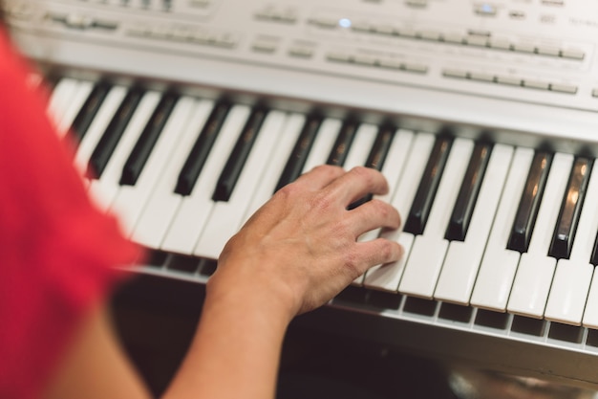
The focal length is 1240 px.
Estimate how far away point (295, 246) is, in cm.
89.4
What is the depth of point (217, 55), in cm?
107.4
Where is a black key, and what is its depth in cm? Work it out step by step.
Position in the image: (570, 210)
Endpoints: (557, 258), (584, 158)
Apparent size = sqrt((584 - 557)^2 + (258 - 158)^2) = 104 px
True size: about 7.9 cm
Distance from the camera = focal length * true size / apparent size = 1240 * 7.9 / 104 = 94.2 cm
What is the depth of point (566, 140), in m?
0.971
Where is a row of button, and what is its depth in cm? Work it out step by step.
Position in the image: (452, 38)
Endpoints: (310, 21), (584, 55)
Apparent size = sqrt((584 - 310)^2 + (55 - 21)^2) = 276 px
True size: about 22.7 cm
Distance from the camera = focal length * true size / apparent size = 1240 * 22.7 / 276 = 102.0 cm
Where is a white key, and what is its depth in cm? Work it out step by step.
Position in the image: (540, 245)
Endpoints: (524, 314), (563, 155)
Apparent size = sqrt((563 - 524)^2 + (314 - 155)^2) = 164 px
True size: about 12.1 cm
Distance from the camera = focal length * true size / apparent size = 1240 * 12.1 / 164 = 91.5 cm
